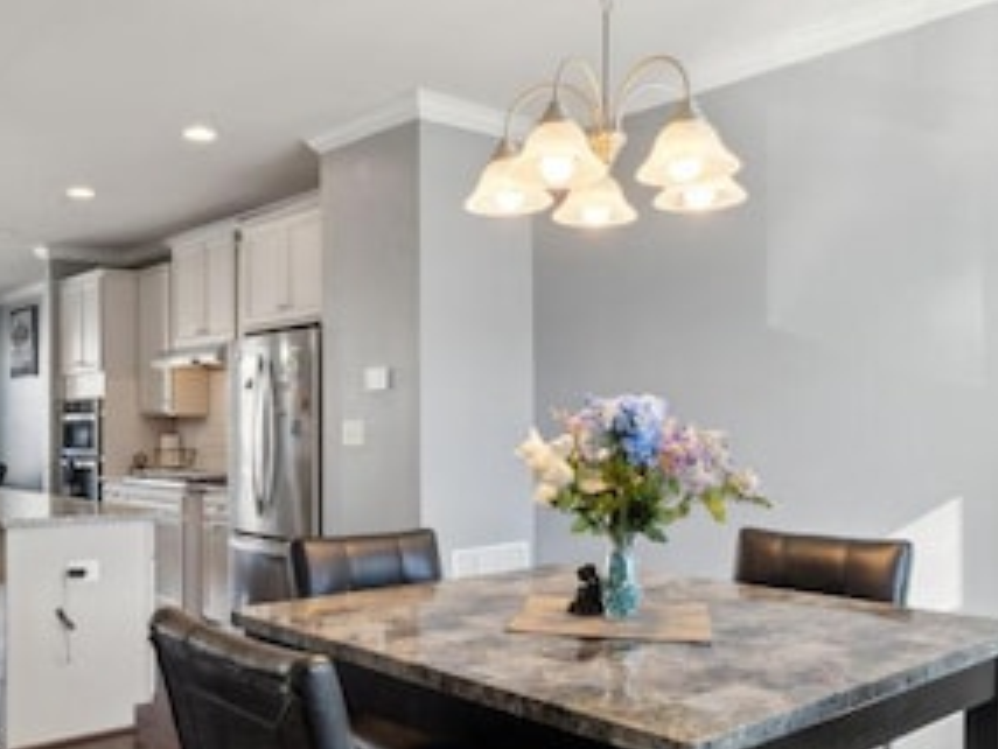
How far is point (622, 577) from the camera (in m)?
1.96
